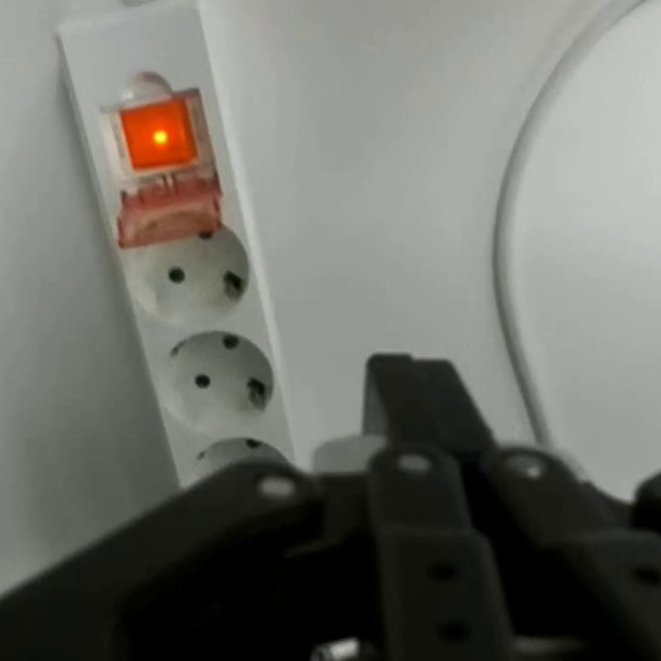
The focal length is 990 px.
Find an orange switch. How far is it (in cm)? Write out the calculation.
Pixel: (157, 123)
Edge pixels: (124, 143), (191, 128)
Span in the image = √((191 - 124)² + (143 - 128)²) = 69 px
True span ≈ 2.2 cm
Depth = focal length × true span / span in the image = 990 × 2.2 / 69 = 31.6 cm
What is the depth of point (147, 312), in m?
0.337
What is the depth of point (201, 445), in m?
0.361
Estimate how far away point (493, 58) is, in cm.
34.5
